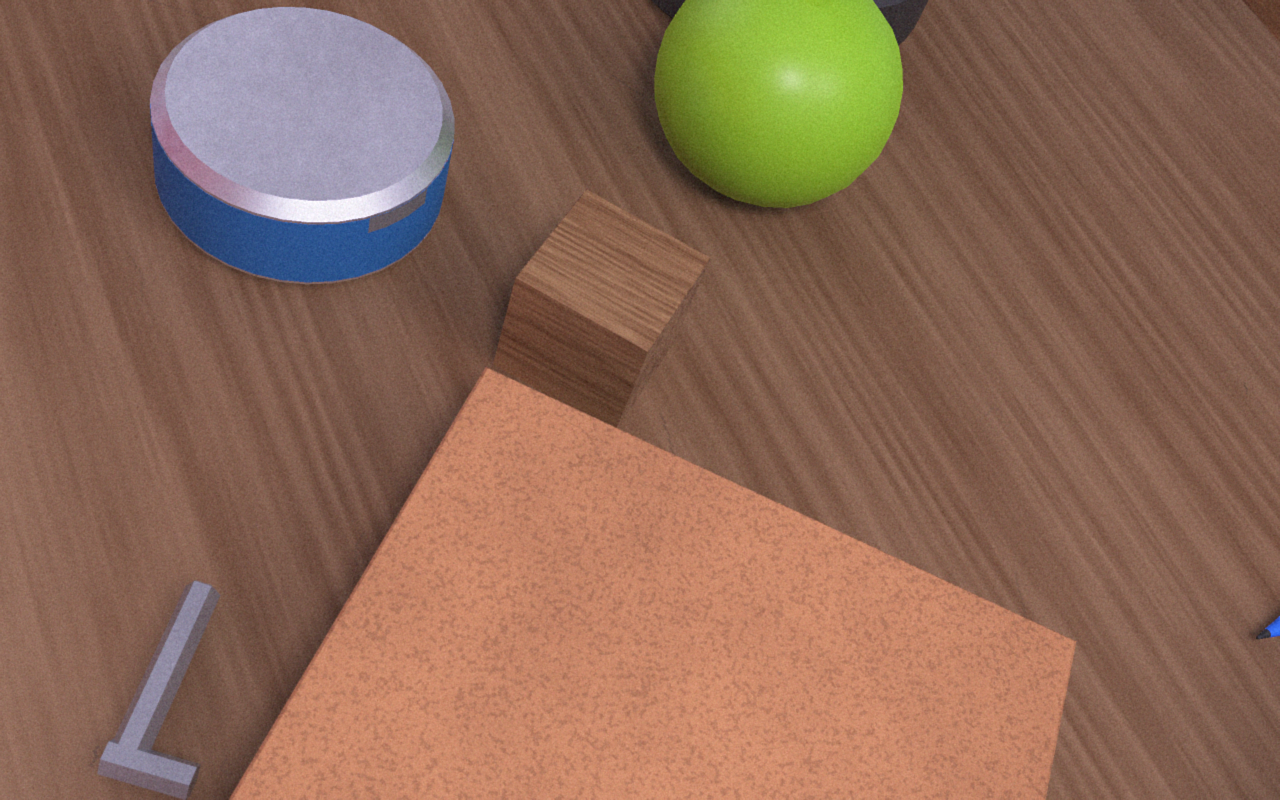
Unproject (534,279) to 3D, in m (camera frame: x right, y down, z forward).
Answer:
(-0.028, -0.032, 0.371)

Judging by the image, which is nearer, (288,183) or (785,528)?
(785,528)

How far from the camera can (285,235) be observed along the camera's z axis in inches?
14.96

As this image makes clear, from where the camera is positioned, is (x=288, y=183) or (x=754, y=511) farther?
(x=288, y=183)

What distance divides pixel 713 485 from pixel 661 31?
0.220 metres

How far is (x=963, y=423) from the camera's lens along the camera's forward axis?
0.433 meters

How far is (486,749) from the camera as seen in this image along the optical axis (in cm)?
29.6

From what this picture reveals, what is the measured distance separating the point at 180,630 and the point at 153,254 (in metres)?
0.121

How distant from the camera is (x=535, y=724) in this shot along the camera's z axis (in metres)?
0.302

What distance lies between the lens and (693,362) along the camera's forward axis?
1.380 feet

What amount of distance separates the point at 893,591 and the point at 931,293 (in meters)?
0.148

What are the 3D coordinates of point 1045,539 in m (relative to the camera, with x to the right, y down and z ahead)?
(0.121, 0.042, 0.415)

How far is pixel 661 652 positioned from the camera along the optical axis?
0.319 m

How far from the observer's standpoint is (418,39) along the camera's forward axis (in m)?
0.471

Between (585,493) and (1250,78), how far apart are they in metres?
0.389

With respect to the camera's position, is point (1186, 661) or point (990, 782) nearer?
point (990, 782)

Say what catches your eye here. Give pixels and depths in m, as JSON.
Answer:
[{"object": "can", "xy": [300, 144], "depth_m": 0.386}, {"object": "hex key", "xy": [157, 700], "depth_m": 0.318}]

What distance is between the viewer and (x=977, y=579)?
1.314ft
